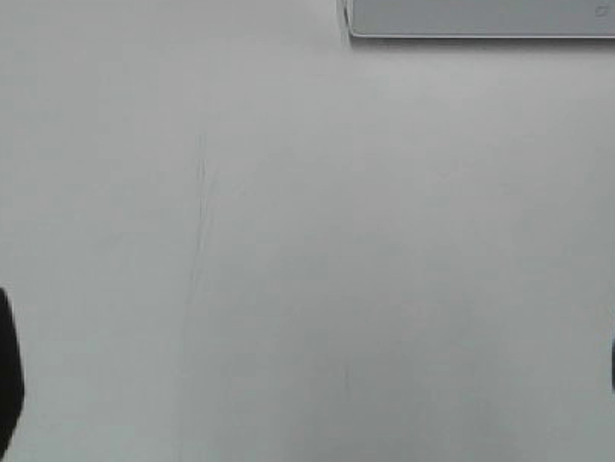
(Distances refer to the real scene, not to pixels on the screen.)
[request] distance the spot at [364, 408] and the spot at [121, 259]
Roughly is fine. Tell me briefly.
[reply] About 6 inches.
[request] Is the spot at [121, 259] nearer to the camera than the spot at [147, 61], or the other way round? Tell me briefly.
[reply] The spot at [121, 259] is closer to the camera.
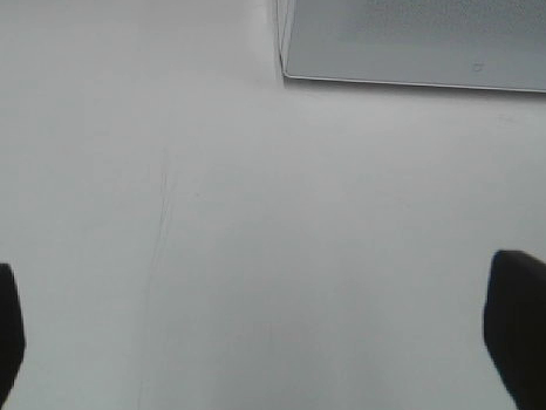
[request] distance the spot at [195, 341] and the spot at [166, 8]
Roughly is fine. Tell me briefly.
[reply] About 14 inches.
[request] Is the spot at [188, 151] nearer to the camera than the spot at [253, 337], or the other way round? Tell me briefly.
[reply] The spot at [253, 337] is closer to the camera.
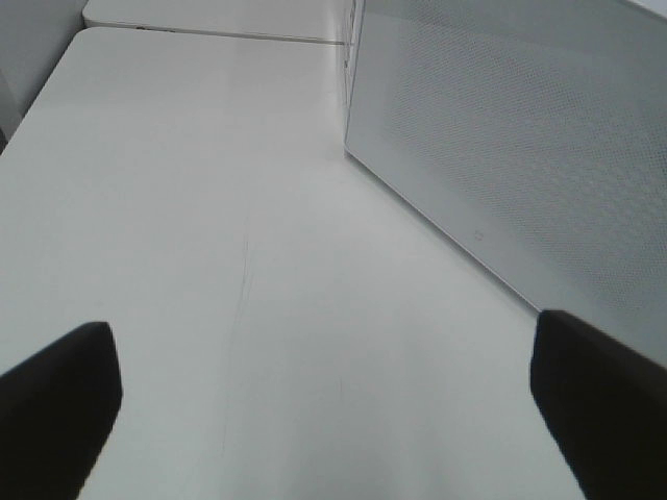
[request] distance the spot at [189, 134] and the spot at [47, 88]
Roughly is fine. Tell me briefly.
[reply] About 7 inches.
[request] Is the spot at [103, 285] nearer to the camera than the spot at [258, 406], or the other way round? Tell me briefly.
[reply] The spot at [258, 406] is closer to the camera.
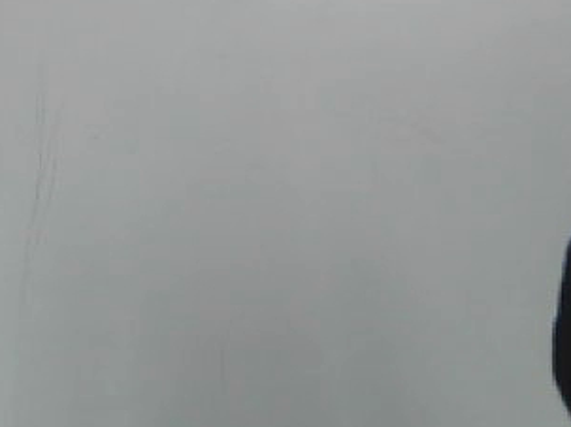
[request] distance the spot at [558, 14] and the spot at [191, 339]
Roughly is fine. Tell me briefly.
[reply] About 11 inches.
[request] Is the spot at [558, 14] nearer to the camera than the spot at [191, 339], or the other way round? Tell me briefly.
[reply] The spot at [191, 339] is closer to the camera.
